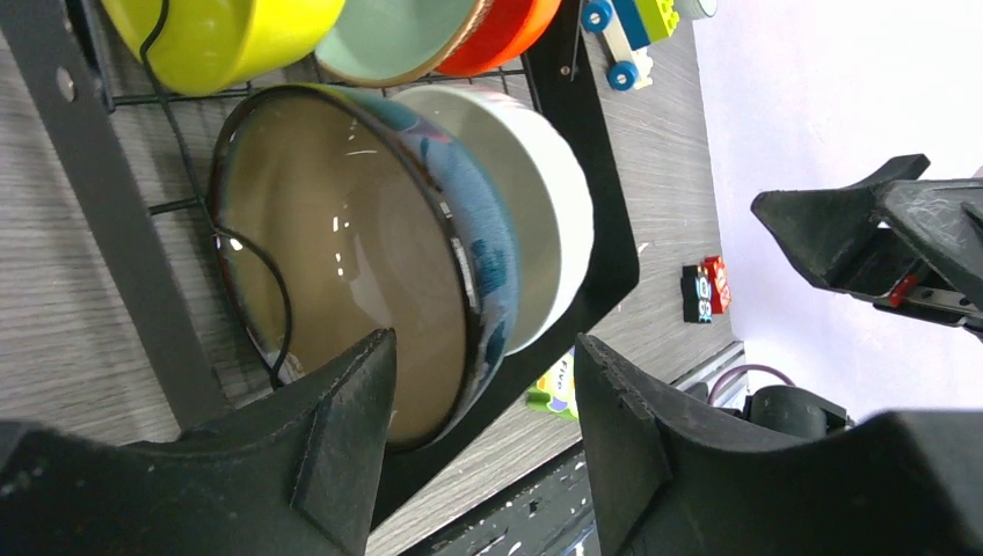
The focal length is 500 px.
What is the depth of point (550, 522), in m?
0.362
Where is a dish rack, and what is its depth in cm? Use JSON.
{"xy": [90, 89], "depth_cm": 12.1}
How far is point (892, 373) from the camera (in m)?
0.654
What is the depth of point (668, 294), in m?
0.574
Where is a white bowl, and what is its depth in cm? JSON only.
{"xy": [510, 138], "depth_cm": 17.3}
